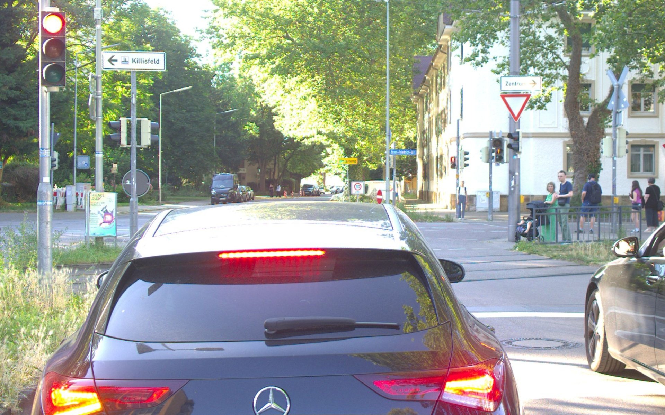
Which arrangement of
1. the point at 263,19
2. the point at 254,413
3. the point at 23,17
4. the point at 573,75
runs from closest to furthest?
1. the point at 254,413
2. the point at 573,75
3. the point at 23,17
4. the point at 263,19

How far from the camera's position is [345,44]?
61545 mm

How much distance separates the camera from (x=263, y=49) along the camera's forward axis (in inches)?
2665

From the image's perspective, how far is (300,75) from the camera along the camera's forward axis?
206ft

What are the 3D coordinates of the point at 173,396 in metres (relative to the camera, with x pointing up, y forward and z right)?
(-0.58, 3.61, -0.48)

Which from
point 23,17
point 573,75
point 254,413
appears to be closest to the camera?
point 254,413

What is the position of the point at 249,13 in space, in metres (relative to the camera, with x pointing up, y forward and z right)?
(10.27, 64.66, -4.38)

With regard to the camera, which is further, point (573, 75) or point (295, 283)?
point (573, 75)

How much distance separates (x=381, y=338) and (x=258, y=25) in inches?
2502

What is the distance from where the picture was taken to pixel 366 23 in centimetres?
6662

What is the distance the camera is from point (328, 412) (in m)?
3.65

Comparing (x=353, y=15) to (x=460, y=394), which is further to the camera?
(x=353, y=15)

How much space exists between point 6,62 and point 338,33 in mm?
17199

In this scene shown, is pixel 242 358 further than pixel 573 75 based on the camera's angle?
No

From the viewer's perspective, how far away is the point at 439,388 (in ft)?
12.0

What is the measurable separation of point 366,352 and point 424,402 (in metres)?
0.25

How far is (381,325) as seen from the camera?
3881mm

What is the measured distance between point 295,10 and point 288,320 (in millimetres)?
58900

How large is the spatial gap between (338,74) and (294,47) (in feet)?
18.4

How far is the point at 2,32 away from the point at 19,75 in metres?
3.96

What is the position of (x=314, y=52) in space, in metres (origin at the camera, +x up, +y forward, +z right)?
(7.94, 62.86, -0.84)

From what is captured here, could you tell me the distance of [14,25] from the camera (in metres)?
61.5

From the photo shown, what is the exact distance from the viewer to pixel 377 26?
215 feet
